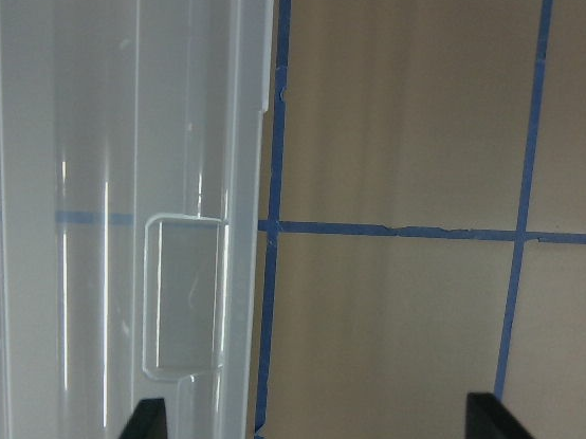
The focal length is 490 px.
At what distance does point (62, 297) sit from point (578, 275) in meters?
0.490

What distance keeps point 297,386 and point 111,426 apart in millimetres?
176

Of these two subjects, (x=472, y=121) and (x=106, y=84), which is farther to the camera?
(x=472, y=121)

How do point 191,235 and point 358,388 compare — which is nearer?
point 191,235

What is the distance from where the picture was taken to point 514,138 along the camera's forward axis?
1.523 feet

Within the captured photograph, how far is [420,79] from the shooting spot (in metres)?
0.441

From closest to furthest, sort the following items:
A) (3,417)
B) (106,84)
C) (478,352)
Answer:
1. (106,84)
2. (3,417)
3. (478,352)

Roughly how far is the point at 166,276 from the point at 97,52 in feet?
0.638

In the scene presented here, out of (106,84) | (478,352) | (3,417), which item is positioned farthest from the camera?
(478,352)

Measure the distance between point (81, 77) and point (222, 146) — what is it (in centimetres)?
12.5

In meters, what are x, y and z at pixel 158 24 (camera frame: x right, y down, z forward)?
(-0.109, -0.158, 0.399)

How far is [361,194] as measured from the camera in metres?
0.449

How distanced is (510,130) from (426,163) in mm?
85

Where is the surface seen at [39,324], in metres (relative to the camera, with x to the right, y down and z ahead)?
(-0.220, 0.091, 0.419)

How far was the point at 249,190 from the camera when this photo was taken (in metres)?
0.432

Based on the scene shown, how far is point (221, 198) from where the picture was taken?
1.407 ft

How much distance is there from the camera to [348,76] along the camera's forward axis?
0.431 meters

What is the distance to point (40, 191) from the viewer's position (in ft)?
1.322

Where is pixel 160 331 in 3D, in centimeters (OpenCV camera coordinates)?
(-12.0, 10.1, 43.8)

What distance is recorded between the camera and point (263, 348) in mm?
456

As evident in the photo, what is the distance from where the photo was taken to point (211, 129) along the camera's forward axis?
0.418m

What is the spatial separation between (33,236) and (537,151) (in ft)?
1.507

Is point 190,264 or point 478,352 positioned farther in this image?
point 478,352
